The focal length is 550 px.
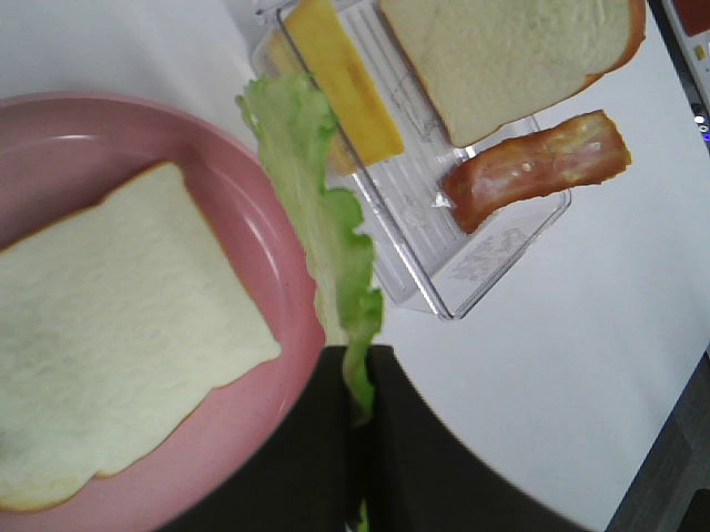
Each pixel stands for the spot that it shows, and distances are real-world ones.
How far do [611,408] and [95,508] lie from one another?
381mm

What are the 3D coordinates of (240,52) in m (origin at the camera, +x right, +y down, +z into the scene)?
(-0.061, -0.103, 0.300)

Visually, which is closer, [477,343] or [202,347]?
[202,347]

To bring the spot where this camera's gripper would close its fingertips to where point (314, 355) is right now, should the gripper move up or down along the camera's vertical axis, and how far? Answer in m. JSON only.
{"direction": "down", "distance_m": 0.027}

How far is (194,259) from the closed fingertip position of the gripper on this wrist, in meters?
0.150

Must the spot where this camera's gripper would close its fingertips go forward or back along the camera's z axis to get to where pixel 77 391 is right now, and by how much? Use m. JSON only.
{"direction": "forward", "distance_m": 0.098}

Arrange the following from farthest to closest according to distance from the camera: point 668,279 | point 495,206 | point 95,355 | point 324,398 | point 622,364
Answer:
point 668,279 > point 622,364 > point 495,206 > point 95,355 > point 324,398

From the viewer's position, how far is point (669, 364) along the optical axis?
1.621 feet

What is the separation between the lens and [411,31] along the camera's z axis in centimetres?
33.9

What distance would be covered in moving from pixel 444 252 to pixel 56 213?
227mm

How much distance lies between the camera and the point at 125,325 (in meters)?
0.231

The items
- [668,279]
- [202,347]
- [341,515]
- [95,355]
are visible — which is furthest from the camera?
[668,279]

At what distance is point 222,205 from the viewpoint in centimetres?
27.3

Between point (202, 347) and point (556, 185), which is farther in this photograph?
point (556, 185)

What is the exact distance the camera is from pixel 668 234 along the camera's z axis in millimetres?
511

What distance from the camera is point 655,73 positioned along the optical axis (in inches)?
20.52

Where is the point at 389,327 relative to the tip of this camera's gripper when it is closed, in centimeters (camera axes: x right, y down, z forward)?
(2.3, 2.1, 21.5)

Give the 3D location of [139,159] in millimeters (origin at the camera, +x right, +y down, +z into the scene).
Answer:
(-99, -38, 255)

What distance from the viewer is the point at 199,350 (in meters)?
0.246

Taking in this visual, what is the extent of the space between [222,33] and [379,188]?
0.411 feet

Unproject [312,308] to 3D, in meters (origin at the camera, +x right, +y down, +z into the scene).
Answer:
(-0.021, 0.035, 0.287)

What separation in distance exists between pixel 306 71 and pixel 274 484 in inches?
8.75

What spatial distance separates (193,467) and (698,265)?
50.0 cm

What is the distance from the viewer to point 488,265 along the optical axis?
33.3cm

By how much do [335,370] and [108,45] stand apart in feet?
0.753

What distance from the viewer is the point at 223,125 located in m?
0.291

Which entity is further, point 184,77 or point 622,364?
point 622,364
